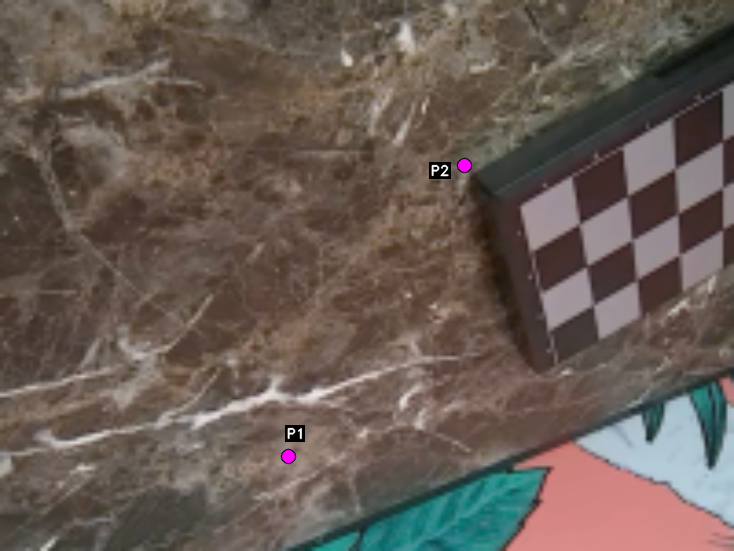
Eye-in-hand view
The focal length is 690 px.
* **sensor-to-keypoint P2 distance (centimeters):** 39
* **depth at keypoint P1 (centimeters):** 46
